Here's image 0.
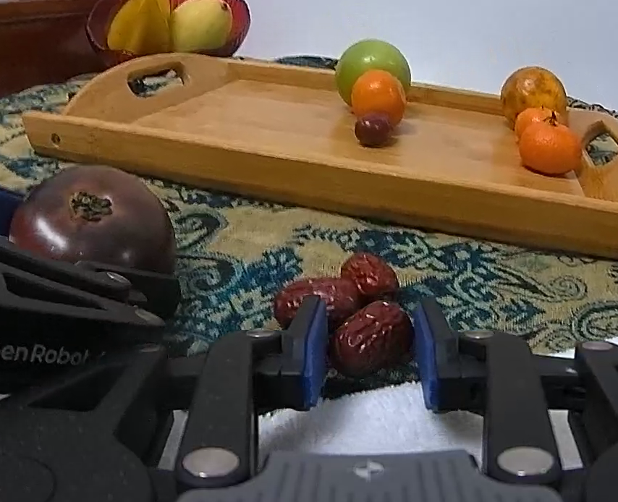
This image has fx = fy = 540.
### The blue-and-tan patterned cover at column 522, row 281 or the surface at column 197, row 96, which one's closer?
blue-and-tan patterned cover at column 522, row 281

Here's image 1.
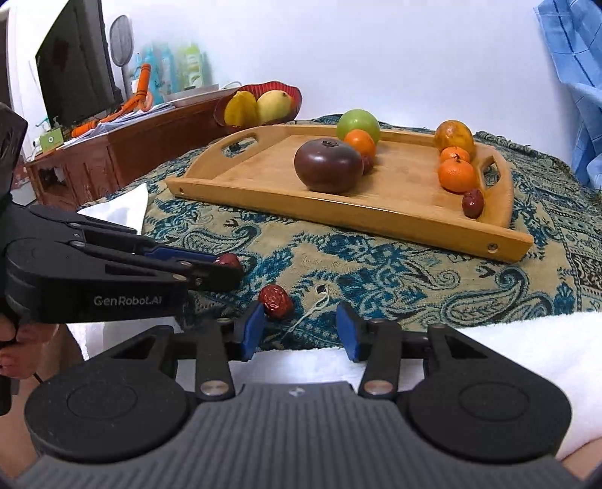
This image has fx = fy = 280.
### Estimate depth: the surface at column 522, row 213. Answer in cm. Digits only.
22.0

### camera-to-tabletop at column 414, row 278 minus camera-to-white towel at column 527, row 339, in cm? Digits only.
7.5

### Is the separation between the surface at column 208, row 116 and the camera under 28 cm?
No.

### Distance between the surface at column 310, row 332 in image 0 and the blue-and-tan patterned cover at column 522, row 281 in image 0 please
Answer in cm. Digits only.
14.4

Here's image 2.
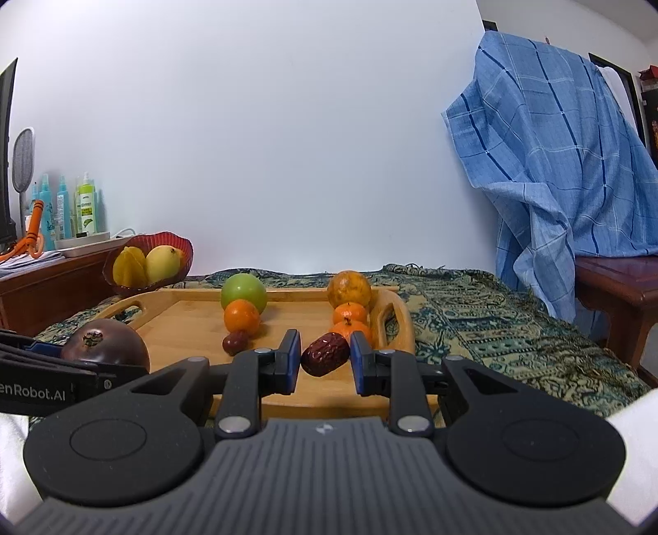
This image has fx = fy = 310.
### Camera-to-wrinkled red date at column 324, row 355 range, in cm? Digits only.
13.0

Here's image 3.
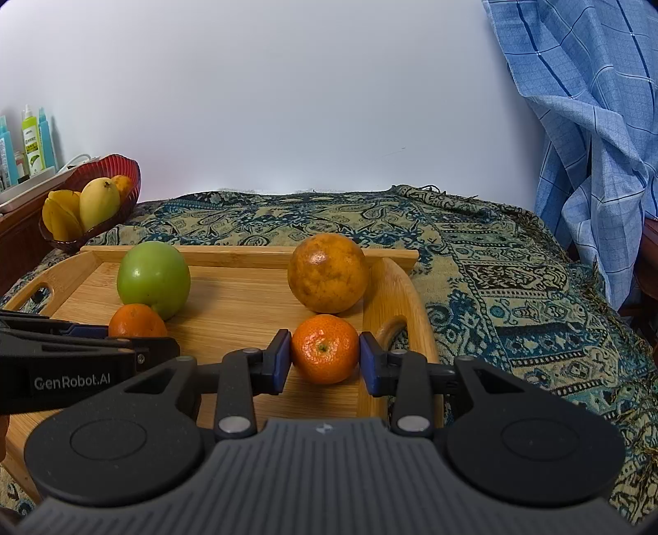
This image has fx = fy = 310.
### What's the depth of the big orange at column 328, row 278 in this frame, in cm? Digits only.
18.7

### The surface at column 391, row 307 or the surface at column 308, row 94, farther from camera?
surface at column 308, row 94

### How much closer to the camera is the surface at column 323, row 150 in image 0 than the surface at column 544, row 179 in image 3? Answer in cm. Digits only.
14.1

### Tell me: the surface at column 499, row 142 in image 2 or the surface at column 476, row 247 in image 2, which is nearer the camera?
surface at column 499, row 142 in image 2

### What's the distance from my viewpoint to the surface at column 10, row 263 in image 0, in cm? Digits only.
11.5

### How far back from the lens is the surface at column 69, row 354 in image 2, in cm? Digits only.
13.2

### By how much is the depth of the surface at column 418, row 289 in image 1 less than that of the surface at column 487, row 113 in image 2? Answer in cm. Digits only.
46.7

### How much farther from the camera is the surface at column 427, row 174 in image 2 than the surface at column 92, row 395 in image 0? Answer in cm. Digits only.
64.4

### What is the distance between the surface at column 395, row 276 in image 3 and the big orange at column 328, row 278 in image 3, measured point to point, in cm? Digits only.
5.0

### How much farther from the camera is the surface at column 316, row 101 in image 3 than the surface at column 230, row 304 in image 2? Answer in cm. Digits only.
18.0

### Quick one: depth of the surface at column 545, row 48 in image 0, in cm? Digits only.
71.8

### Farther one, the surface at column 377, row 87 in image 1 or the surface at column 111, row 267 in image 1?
surface at column 377, row 87 in image 1

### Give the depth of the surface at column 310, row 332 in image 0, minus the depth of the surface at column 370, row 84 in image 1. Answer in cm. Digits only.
-55.9

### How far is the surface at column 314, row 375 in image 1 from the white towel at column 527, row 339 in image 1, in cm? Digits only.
11.8

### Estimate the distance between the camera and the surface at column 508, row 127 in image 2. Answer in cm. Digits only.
59.1

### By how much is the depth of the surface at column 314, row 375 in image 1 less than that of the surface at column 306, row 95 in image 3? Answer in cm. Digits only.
38.0

